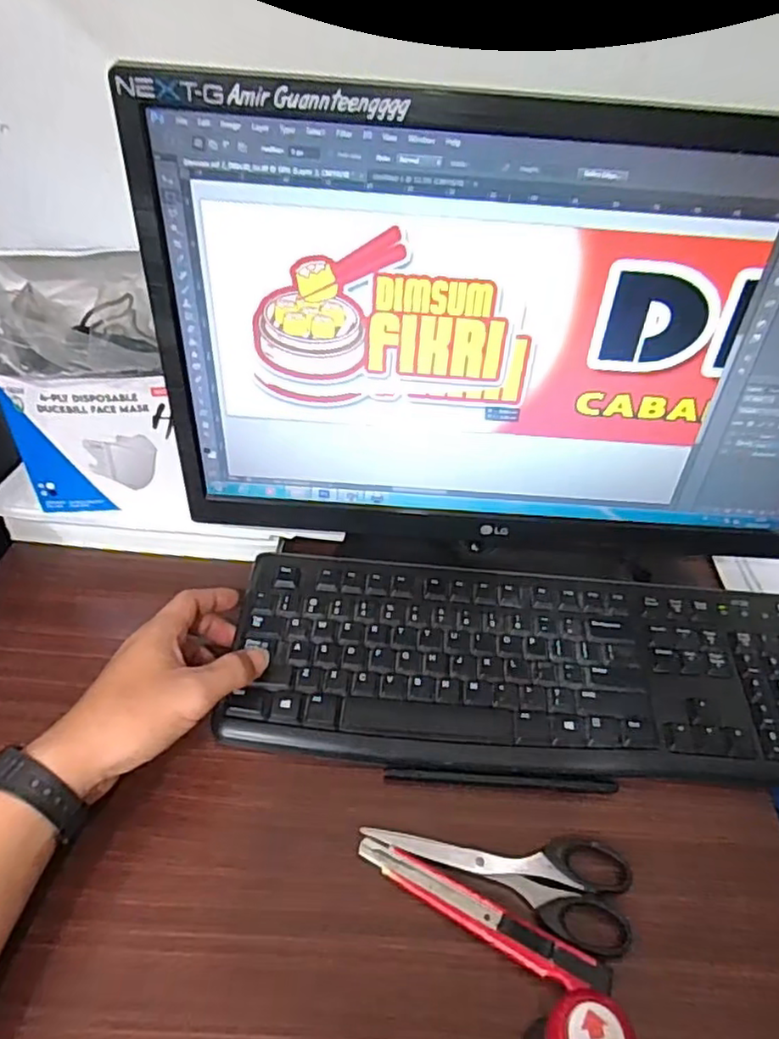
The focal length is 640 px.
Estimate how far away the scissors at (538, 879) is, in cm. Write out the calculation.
Opposite edges: (362, 826), (619, 959)
True span parallel to the image plane ≈ 16.7 cm
Span in the image = √((619 − 362)² + (959 − 826)²) = 289 px
Distance from the camera = focal length × true span / span in the image = 640 × 16.7 / 289 = 37.0 cm
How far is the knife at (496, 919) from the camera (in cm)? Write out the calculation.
Opposite edges: (358, 851), (609, 993)
True span parallel to the image plane ≈ 15.6 cm
Span in the image = √((609 − 358)² + (993 − 851)²) = 288 px
Distance from the camera = focal length × true span / span in the image = 640 × 15.6 / 288 = 34.7 cm
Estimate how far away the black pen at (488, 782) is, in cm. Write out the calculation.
Opposite edges: (383, 775), (618, 787)
True span parallel to the image plane ≈ 15.0 cm
Span in the image = √((618 − 383)² + (787 − 775)²) = 235 px
Distance from the camera = focal length × true span / span in the image = 640 × 15.0 / 235 = 40.9 cm
